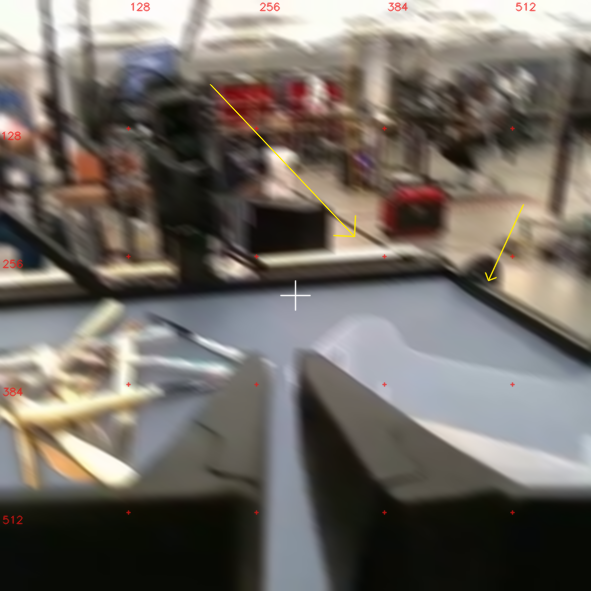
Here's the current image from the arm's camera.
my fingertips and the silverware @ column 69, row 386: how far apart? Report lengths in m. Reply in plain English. Distance from the fingertips to the silverware @ column 69, row 386: 0.423 metres.
